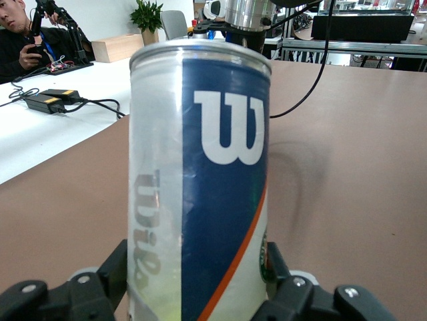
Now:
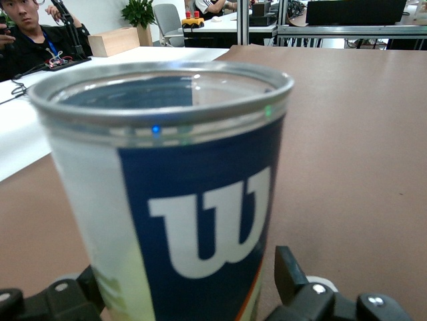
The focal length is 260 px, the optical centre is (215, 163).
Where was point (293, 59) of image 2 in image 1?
[295, 74]
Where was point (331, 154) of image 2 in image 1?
[325, 183]
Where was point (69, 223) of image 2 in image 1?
[43, 246]
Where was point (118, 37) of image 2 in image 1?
[122, 43]
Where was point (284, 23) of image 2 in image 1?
[289, 35]
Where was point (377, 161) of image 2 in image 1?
[371, 194]
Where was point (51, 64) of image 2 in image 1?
[53, 68]
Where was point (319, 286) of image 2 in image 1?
on the gripper
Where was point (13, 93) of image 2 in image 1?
[10, 97]
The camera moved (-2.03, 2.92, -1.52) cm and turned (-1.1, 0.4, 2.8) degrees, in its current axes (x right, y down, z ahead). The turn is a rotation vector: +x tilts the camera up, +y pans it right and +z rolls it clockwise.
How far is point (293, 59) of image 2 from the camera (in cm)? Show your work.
In image 1: (295, 74)
Lens distortion: small
Without the rotation = (295, 74) rotated by (1.1, -0.4, -2.8) degrees = (289, 65)
Parallax in y = 65 - 59 = 6 px, too small to triangulate
Depth ≈ 92.3 cm
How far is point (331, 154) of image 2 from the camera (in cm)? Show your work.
In image 1: (325, 183)
Lens distortion: small
Without the rotation = (325, 183) rotated by (1.1, -0.4, -2.8) degrees = (323, 173)
Parallax in y = 173 - 154 = 19 px
Pixels from centre = 173 - 163 = 10 px
Depth = (focal length · move down - pixels from centre · move ahead) / parallax = (260 · 2.92 - 10 · (-1.52)) / 19 = (759.2 - (-15.2)) / 19 = 774.4 / 19 = 40.8 cm
